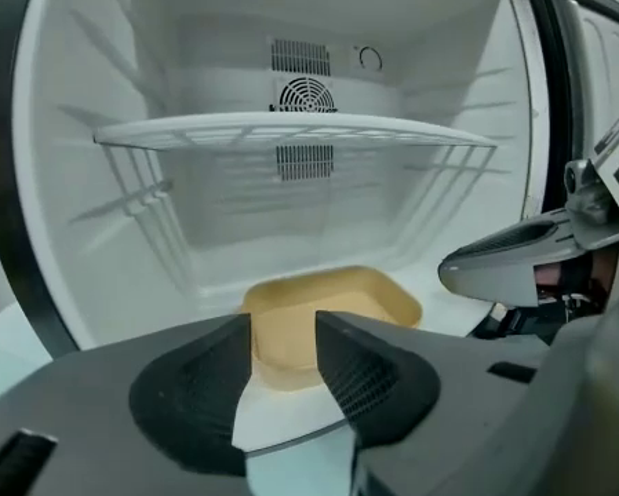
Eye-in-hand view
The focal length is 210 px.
**distance the spot at pixel (168, 193) and the spot at pixel (173, 84)
In millimeters, please. Digits only.**
126

**Is the spot at pixel (168, 193) less than 270 millimetres from the camera? Write 1 for yes and 0 for no.**
1

**How much deeper does the spot at pixel (401, 197) sit in the image than the spot at pixel (472, 186) (millimeters)? Digits only.**
111

